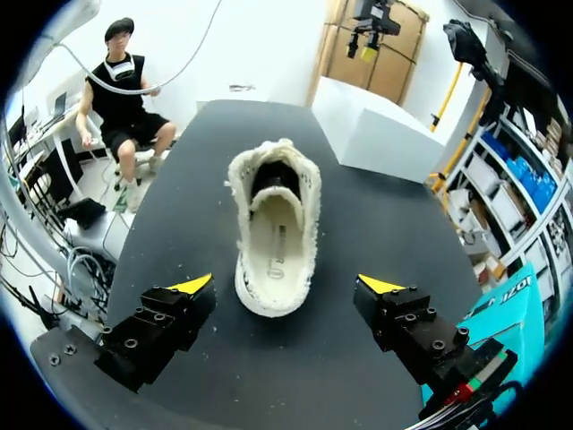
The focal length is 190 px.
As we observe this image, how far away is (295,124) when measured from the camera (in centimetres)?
50.4

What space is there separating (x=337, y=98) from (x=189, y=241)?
1.471 feet

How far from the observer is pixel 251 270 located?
17.3 centimetres

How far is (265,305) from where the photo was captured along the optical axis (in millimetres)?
152

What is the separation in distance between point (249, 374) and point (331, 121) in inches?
20.72

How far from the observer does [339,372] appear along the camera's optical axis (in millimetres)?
140

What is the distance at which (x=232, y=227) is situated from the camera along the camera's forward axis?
0.24m

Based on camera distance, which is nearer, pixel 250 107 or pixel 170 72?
pixel 250 107

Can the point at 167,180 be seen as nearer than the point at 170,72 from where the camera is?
Yes

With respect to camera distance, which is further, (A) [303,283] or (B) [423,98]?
(B) [423,98]

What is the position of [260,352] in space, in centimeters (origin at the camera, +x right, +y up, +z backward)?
(-2.6, -13.5, -14.6)

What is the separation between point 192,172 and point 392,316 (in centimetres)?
33.4

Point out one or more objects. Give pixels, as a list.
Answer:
- insole [275,246]

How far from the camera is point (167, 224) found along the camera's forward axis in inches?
8.69

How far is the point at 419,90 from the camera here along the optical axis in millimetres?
1043

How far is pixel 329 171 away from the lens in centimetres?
37.2

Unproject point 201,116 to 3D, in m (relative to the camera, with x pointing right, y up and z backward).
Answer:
(-0.247, 0.278, -0.460)

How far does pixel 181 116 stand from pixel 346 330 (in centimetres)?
178.1
